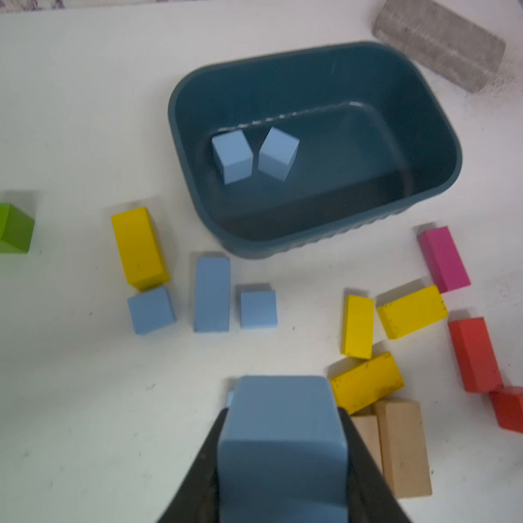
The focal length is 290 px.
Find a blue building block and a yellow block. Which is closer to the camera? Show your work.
Blue building block: pixel (282, 445), depth: about 7.1 cm
Yellow block: pixel (140, 251), depth: about 23.5 cm
Comparison: 7.1 < 23.5
Answer: blue building block
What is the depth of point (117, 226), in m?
0.239
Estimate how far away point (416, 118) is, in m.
0.302
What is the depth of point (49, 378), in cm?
22.5
